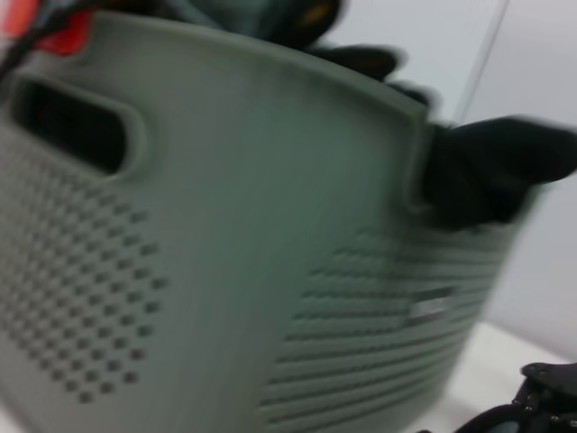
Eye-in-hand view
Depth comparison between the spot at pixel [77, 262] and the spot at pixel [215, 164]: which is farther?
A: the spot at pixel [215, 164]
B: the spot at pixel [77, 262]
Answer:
B
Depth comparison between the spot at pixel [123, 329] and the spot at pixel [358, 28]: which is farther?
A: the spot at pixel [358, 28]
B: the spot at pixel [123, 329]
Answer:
A
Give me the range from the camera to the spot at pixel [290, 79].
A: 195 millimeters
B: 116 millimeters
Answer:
A
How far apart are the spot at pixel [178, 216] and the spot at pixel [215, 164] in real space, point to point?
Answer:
26 millimeters
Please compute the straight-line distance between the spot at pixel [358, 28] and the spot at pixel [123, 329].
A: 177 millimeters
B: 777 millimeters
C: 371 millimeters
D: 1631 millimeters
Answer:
B
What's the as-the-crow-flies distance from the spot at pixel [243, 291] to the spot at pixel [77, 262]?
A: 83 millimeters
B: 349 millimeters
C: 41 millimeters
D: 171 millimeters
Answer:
A
